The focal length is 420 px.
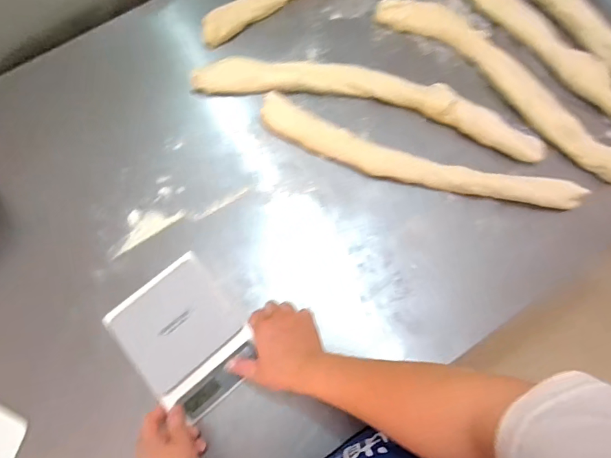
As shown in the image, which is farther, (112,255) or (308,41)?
(308,41)

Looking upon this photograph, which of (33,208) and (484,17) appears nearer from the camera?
(484,17)

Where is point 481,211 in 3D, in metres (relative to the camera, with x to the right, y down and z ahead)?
(0.270, -0.026, 0.649)

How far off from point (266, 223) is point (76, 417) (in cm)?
36.6

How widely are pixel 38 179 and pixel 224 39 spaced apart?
47.4 centimetres

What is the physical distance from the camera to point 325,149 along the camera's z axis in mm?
666

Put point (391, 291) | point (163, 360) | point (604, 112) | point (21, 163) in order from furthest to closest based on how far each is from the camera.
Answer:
point (21, 163) > point (604, 112) > point (391, 291) > point (163, 360)

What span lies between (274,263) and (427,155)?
1.039ft

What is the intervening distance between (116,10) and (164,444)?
748 mm

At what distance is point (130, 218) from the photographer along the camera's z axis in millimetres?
646

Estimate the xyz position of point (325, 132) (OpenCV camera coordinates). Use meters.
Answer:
(0.031, -0.151, 0.661)

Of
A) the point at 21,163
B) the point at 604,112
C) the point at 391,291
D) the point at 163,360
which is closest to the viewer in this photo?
the point at 163,360

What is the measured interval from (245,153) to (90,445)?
18.26 inches

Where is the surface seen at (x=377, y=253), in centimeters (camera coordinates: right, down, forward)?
(10.5, 3.6, 62.5)

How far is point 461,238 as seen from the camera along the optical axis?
2.145 ft

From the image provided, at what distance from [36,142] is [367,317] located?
719mm

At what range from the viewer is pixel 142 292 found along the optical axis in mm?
575

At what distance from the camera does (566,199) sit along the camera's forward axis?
625 mm

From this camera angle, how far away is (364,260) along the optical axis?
2.030ft

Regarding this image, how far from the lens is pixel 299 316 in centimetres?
56.4

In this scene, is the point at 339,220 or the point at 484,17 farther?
the point at 484,17

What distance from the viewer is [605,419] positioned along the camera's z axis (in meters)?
0.235

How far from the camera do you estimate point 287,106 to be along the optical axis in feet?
2.222
